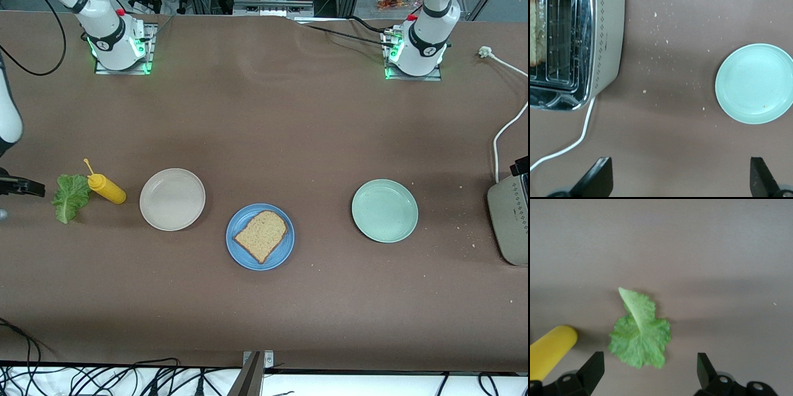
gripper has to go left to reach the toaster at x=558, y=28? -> yes
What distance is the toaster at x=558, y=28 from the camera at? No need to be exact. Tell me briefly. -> The toaster at x=558, y=28 has a depth from the camera of 38 centimetres.
